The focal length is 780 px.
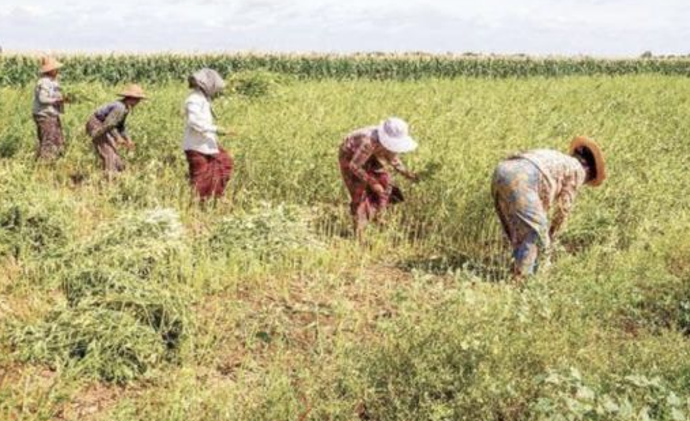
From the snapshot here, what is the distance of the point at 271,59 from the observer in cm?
2741

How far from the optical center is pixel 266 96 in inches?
567

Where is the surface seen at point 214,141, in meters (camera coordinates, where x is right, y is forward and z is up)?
(-1.12, 6.75, 0.60)

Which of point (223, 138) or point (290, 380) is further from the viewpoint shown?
point (223, 138)

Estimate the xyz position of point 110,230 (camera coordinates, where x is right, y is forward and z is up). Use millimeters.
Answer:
(-1550, 5217, -135)

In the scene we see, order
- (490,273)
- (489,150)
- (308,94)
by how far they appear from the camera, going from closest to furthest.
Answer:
(490,273) → (489,150) → (308,94)

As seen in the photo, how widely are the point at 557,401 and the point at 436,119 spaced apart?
6.18 m

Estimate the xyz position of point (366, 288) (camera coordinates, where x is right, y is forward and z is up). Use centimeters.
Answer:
(15, 529, -53)

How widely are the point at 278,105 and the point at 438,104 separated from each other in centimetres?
249

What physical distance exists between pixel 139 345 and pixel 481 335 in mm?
1710

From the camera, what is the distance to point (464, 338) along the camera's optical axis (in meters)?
3.59

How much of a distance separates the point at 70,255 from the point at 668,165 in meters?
5.61

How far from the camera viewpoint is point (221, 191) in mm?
7020

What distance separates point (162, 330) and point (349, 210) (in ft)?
10.5

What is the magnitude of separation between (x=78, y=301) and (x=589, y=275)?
2.95m

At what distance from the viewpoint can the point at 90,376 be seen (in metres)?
3.83

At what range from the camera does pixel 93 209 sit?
266 inches

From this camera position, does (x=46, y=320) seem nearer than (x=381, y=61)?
Yes

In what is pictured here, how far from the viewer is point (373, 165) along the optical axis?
20.1ft

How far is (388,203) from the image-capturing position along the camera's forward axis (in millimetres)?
6468

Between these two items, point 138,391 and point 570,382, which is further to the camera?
point 138,391

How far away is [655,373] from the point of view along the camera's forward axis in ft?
12.0

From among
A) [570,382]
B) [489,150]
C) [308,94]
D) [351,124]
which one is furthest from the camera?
[308,94]
